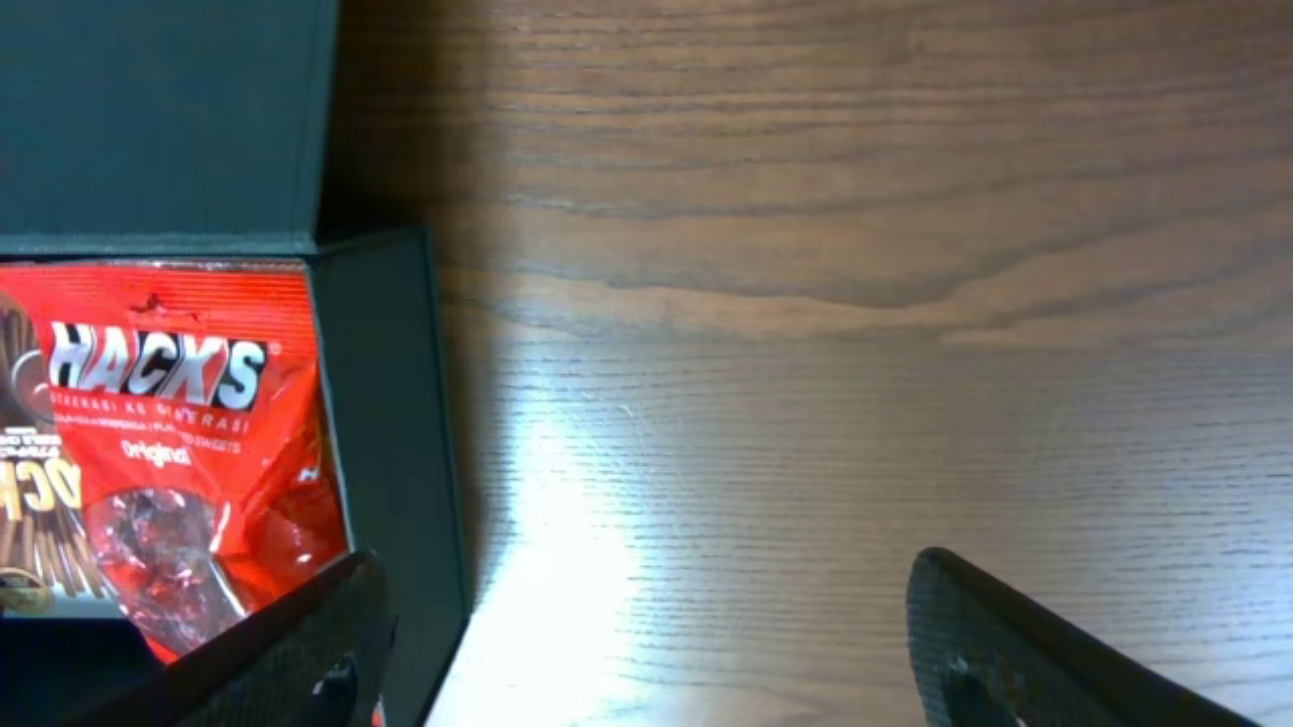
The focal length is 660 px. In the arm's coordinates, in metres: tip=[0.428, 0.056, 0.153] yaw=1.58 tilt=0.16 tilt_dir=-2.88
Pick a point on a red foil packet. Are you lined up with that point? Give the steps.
Red foil packet: at (176, 342)
Spot straight below the gripper: (661, 337)
Offset right in the image ≈ -0.151 m
Offset up in the image ≈ 0.009 m
Image right, in the arm's axes = (cos(yaw), sin(yaw)) = (cos(1.58), sin(1.58)) = (-0.009, 1.000)
Image up, in the arm's axes = (-sin(yaw), cos(yaw)) = (-1.000, -0.009)
Move = offset right × image right + offset up × image up = -0.151 × (-0.009, 1.000) + 0.009 × (-1.000, -0.009) = (-0.008, -0.151) m
Goal = tip + move = (0.428, 0.056) + (-0.008, -0.151) = (0.420, -0.095) m
Length of the move = √((-0.008)² + (-0.151)²) = 0.151 m
Lined up (within 0.02 m)? 0.151 ≥ 0.02, so no
